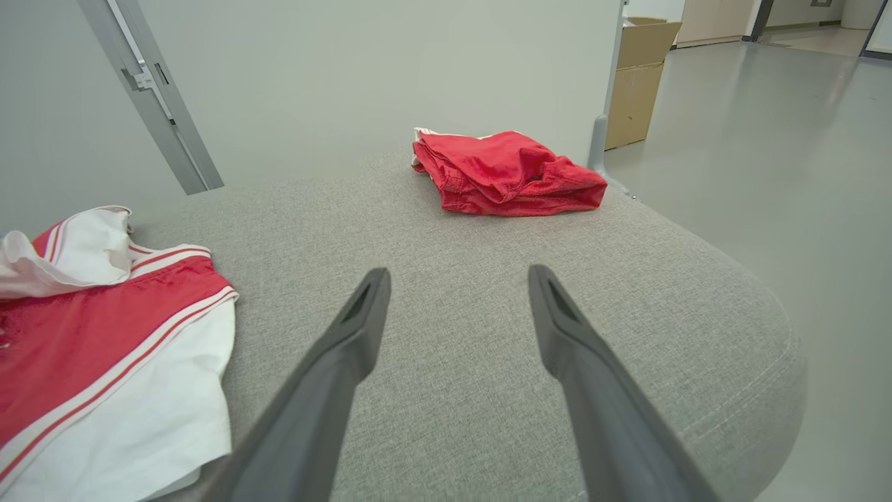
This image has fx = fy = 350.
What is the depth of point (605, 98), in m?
0.928
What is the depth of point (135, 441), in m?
0.161
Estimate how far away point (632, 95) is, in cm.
132.7
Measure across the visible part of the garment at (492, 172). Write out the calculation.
Physical span ~ 19.3 cm
Edge pixels: (416, 170), (601, 177)
Apparent span = sqrt((601 - 416)**2 + (177 - 170)**2) = 185 px
